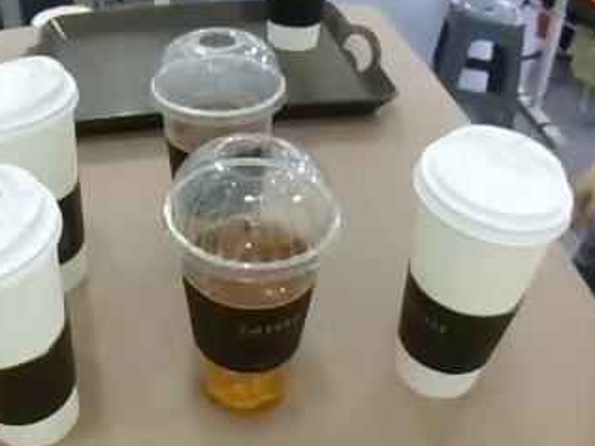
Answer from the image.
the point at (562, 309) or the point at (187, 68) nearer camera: The point at (187, 68).
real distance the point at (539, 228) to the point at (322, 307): 20.5 cm.
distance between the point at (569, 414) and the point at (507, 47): 214.0 cm.
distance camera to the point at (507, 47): 235.4 cm.
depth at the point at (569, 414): 44.1 cm.
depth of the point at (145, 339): 46.5 cm.
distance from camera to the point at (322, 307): 50.3 cm.
